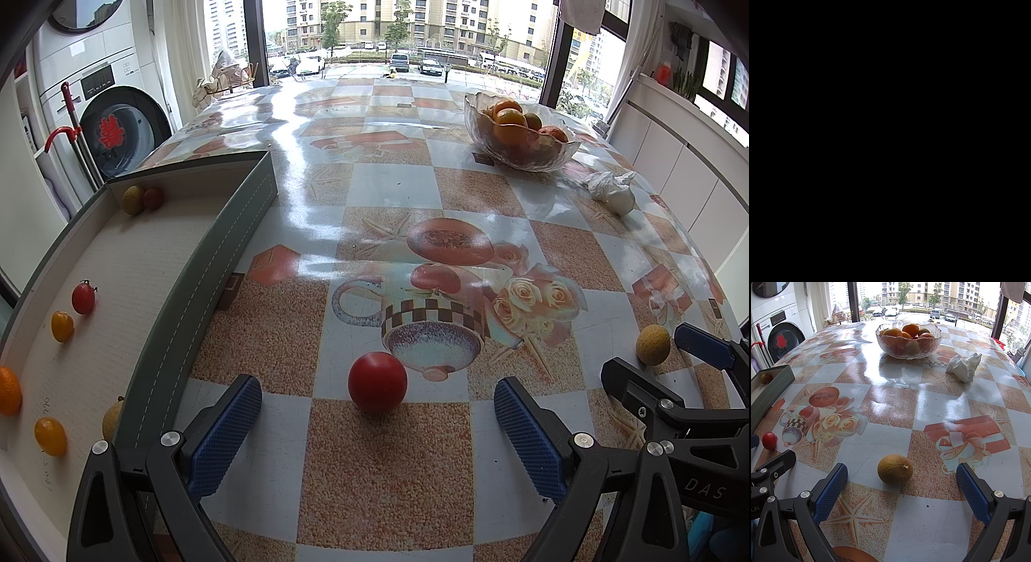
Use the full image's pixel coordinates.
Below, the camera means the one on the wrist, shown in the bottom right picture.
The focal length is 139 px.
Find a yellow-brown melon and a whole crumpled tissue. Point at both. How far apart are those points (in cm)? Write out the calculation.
Yellow-brown melon: at (895, 469), depth ≈ 9.6 cm
Whole crumpled tissue: at (964, 367), depth ≈ 16.2 cm
Gap across the image ≈ 14.2 cm
Depth gap = 16.2 − 9.6 = 6.6 cm
Distance = √(gap across the image² + depth gap²) = √(14.2² + 6.6²) = 15.7 cm
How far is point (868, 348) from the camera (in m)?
0.261
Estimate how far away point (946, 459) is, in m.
0.120
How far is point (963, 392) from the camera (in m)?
0.175
